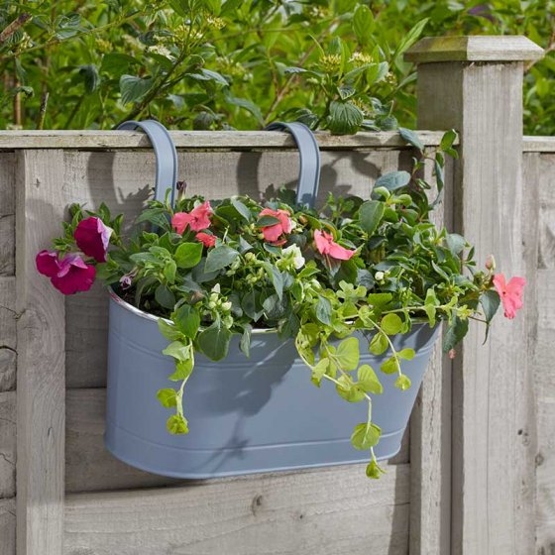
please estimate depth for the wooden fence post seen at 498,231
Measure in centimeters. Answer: roughly 157.0 centimeters
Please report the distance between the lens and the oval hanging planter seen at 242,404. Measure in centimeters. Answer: roughly 134.2 centimeters
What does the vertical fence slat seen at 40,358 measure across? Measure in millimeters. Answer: roughly 42 millimeters
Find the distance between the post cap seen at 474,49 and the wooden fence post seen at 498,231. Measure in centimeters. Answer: roughly 19.2 centimeters
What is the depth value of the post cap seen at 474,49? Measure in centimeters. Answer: roughly 151.9 centimeters
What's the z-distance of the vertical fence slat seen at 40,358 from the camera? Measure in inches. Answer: roughly 55.3 inches
